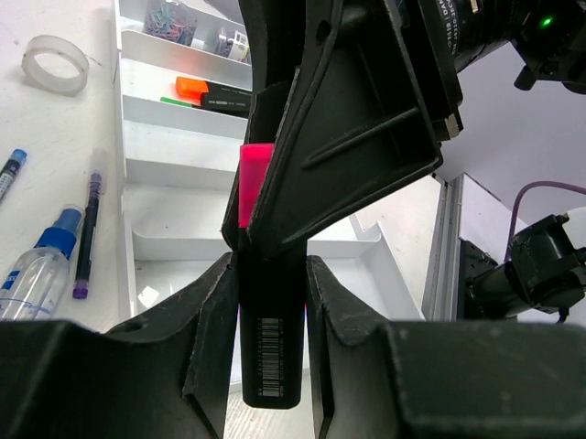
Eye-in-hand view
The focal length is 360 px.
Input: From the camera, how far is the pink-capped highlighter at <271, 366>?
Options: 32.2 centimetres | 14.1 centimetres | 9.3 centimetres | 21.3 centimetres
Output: 14.1 centimetres
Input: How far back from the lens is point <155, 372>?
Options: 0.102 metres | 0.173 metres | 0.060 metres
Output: 0.060 metres
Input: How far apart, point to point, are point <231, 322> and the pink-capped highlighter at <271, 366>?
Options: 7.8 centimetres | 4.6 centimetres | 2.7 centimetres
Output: 2.7 centimetres
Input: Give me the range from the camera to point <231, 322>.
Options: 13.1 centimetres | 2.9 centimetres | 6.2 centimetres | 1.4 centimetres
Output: 13.1 centimetres
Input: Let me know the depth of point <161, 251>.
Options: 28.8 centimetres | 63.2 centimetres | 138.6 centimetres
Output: 28.8 centimetres
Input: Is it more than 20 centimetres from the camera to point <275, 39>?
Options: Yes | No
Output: No
